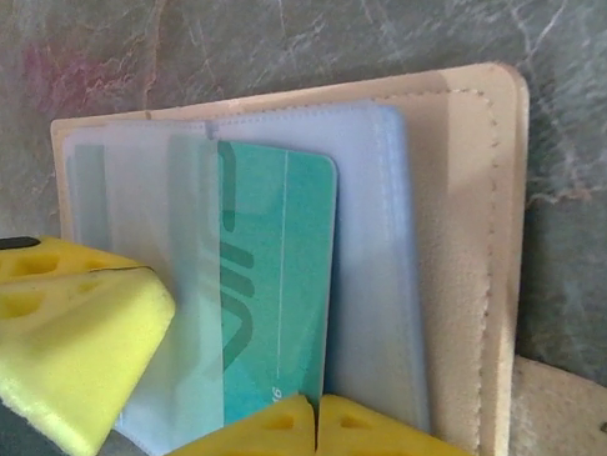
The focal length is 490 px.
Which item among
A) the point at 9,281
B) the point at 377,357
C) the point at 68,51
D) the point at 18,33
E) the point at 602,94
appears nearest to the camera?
the point at 602,94

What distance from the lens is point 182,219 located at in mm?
118

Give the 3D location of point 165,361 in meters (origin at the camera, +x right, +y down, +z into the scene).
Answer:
(-0.038, 0.036, 0.134)

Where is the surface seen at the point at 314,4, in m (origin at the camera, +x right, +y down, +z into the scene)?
(0.002, -0.042, 0.093)

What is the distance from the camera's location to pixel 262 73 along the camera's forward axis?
10.5cm

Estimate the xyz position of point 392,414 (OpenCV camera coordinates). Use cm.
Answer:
(1.5, 3.1, 8.1)

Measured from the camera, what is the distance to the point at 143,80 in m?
0.142

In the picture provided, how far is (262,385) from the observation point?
0.329ft

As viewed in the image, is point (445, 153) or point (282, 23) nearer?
point (445, 153)

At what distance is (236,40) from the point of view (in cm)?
11.0

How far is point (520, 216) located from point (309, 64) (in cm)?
5.1

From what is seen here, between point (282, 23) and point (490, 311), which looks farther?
point (282, 23)

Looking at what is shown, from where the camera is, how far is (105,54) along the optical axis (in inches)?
6.20

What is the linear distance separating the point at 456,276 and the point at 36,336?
3.13 inches

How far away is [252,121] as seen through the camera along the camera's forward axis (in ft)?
0.326

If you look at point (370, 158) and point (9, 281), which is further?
point (9, 281)

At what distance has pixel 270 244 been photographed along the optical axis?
0.307 ft

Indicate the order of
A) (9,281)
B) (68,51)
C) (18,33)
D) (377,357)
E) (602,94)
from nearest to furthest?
(602,94), (377,357), (9,281), (68,51), (18,33)

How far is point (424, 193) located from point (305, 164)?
0.071ft

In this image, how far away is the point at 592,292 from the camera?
0.207ft

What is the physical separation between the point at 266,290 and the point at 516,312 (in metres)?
0.047

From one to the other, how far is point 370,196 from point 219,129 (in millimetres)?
45
